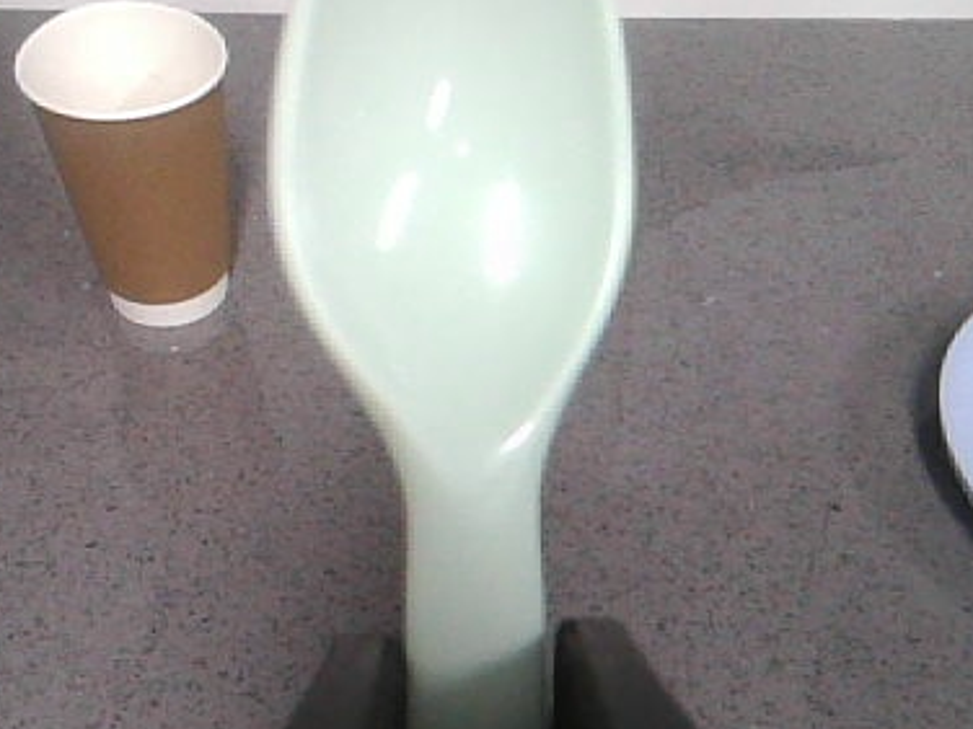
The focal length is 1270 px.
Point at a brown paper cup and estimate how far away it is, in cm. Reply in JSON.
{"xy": [122, 78], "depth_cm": 58.7}
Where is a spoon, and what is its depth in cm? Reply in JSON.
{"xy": [451, 117], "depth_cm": 14.9}
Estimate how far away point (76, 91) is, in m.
0.573
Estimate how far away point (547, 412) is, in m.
0.135
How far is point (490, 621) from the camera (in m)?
0.120
